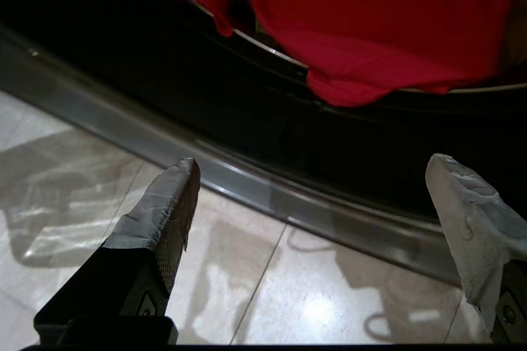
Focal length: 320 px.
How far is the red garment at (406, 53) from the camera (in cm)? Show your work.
True size ≈ 14.2 cm
Edge pixels: (288, 53), (499, 53)
Size in pixels = 499 - 288 = 211 px
Depth = focal length * true size / size in pixels = 320 * 14.2 / 211 = 21.5 cm
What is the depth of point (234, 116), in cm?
26.1
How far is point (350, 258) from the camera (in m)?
0.572
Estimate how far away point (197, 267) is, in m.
0.605
